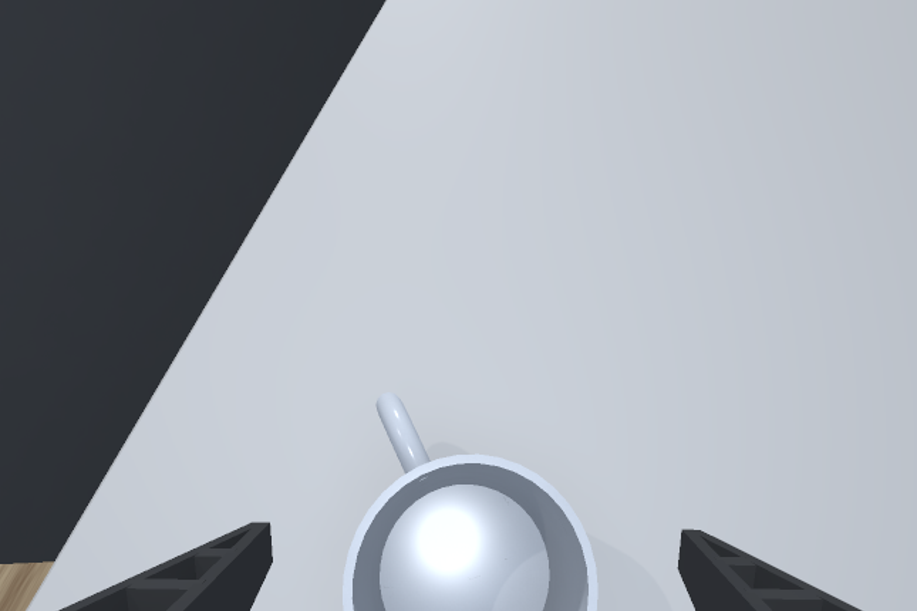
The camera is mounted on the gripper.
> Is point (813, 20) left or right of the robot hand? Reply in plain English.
To bring the tool in line with point (813, 20), nudge it right.
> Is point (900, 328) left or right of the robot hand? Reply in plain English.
To bring the tool in line with point (900, 328), nudge it right.
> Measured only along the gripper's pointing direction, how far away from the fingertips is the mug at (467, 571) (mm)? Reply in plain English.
The gripper's remaining advance to be level with the mug at (467, 571) is 116 millimeters.
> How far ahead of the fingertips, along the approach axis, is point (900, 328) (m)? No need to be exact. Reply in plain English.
The forward offset of point (900, 328) from the gripper's fingertips along the gripper's axis is 0.19 meters.
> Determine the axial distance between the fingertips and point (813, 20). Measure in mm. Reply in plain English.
The fingertips would draw even with point (813, 20) after a forward move of 307 millimeters.
